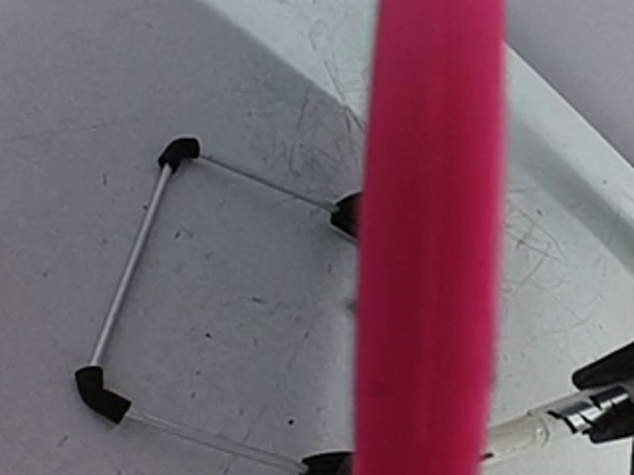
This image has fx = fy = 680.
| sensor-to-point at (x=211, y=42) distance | 41.8 cm |
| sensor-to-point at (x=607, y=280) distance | 53.4 cm |
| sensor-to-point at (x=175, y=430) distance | 27.5 cm |
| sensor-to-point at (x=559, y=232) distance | 53.4 cm |
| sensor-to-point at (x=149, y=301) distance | 30.2 cm |
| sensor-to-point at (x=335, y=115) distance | 45.0 cm |
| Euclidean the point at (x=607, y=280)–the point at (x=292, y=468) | 35.6 cm |
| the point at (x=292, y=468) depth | 29.6 cm |
